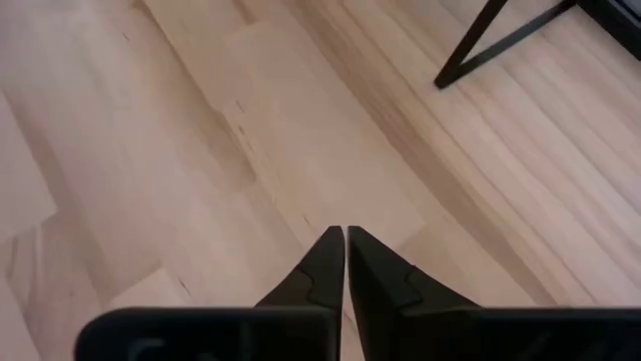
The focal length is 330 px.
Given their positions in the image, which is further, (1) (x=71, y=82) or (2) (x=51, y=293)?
(1) (x=71, y=82)

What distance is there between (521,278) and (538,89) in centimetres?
18.2

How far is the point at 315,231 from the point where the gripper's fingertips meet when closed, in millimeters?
147

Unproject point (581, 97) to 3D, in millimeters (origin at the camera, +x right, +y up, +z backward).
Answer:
(255, 82, -314)

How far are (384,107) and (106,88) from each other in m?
0.241

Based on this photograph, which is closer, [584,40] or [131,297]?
[131,297]

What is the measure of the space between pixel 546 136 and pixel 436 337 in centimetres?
32.3

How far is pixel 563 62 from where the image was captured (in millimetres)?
326

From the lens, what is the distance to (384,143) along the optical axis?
0.925ft

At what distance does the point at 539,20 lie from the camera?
340mm

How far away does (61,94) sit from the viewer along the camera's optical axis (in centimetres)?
27.2

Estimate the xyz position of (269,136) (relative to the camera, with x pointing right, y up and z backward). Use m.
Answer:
(-0.041, 0.038, -0.275)

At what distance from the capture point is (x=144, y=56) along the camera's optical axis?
0.951 ft

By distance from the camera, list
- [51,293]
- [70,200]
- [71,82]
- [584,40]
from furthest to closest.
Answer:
[584,40] → [71,82] → [70,200] → [51,293]

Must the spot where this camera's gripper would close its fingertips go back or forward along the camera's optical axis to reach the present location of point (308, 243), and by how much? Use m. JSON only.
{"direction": "forward", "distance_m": 0.142}

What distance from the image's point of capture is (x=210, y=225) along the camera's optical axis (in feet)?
0.816

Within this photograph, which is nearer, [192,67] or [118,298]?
[118,298]

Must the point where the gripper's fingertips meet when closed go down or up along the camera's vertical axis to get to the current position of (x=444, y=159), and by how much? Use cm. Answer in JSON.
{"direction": "up", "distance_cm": 3.8}

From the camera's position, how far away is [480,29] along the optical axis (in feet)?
0.770

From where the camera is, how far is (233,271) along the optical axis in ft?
0.787

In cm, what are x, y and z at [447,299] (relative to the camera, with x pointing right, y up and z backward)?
(2.4, -2.2, -6.2)

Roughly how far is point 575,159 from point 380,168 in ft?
0.597

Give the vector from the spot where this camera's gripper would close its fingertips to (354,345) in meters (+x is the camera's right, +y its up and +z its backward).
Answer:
(0.015, -0.097, -0.123)

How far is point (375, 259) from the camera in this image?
80mm

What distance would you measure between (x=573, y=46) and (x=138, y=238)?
0.445 m

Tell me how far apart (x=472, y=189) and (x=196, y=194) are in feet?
0.742

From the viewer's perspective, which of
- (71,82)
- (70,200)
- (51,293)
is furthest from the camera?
(71,82)
